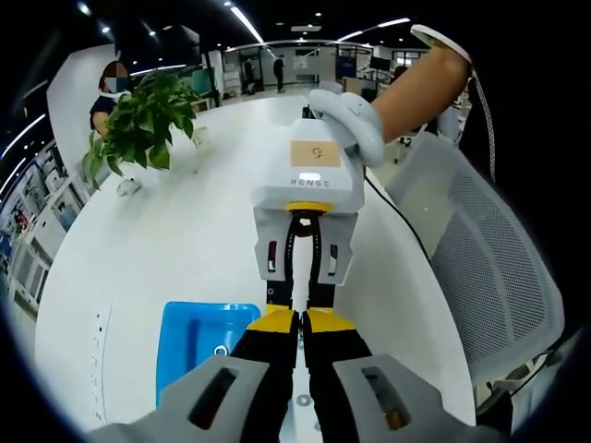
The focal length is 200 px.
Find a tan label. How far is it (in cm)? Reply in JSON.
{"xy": [307, 152], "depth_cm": 9.6}
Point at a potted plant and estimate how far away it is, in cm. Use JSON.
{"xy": [161, 97], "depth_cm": 33.6}
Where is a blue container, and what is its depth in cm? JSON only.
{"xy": [198, 331], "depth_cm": 20.3}
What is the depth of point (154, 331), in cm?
19.5
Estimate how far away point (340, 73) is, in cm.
468.5
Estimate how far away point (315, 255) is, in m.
0.166
